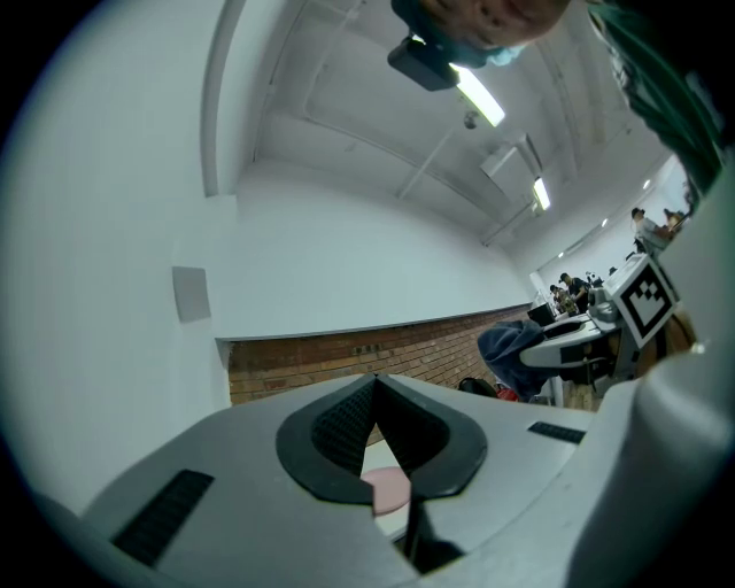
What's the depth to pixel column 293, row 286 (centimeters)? Approx. 90.4 centimeters
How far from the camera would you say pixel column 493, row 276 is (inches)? Approx. 101.4 inches
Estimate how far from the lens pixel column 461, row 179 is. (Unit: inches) Approx. 82.8 inches
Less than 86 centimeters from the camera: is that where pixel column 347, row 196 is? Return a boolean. False
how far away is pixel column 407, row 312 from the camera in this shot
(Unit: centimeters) Approx. 121.5 centimeters
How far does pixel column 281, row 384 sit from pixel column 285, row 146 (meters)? Approx. 1.979 meters
